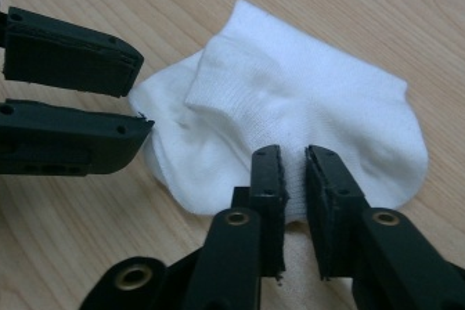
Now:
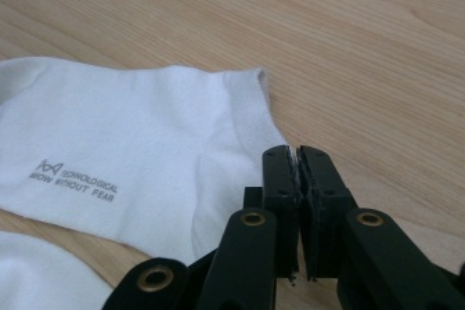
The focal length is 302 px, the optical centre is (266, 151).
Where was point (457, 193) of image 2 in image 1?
out of view
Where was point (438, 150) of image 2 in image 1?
out of view
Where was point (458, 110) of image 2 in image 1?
out of view
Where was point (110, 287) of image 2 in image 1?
out of view
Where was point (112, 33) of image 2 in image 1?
hidden
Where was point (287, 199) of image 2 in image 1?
on the gripper
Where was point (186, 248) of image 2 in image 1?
out of view
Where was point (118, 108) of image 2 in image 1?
hidden
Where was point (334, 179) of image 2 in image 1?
on the gripper
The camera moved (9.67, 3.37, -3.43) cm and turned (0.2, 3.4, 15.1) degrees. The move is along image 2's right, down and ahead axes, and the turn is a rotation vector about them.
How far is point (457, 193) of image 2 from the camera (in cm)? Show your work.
Match in image 1: out of view, so can't triangulate
Depth ≈ 10.7 cm
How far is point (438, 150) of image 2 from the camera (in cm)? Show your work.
Match in image 1: out of view, so can't triangulate
Depth ≈ 11.5 cm
